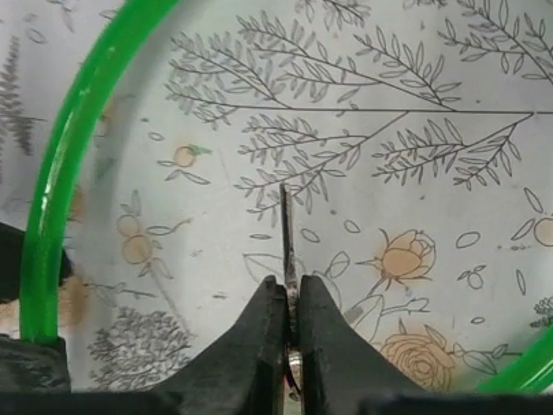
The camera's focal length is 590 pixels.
The camera depth at the key near (285, 241) is 21.3 centimetres.
Between the surface at (119, 134) and the surface at (435, 293), the more distant from the lens is the surface at (119, 134).
Comparing the surface at (552, 255) and the surface at (55, 203), the more distant object is the surface at (55, 203).
Seen from the camera, the surface at (414, 370) lies at a depth of 20.4 centimetres.
